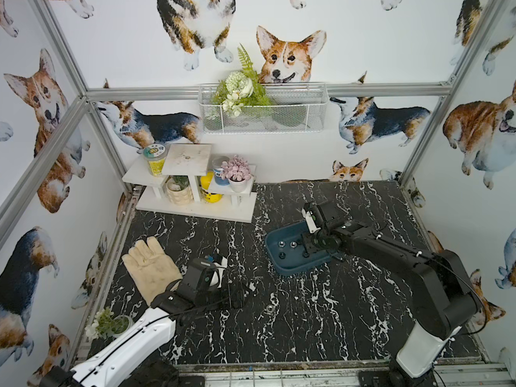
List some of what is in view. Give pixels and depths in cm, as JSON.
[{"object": "teal plastic storage box", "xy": [286, 250], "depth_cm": 103.0}, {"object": "blue cup on shelf", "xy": [217, 161], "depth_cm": 98.5}, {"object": "pink flowers in white pot", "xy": [236, 170], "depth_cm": 91.5}, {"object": "green white artificial flowers", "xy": [242, 87], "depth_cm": 78.8}, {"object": "green yellow snack cup", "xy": [155, 153], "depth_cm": 99.4}, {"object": "yellow round toy", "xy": [206, 180], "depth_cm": 107.1}]
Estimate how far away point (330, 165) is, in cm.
121.9
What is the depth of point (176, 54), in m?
0.864
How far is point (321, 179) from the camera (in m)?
1.277
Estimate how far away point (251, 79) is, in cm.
78.9
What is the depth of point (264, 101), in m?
0.836
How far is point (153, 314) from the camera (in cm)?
56.5
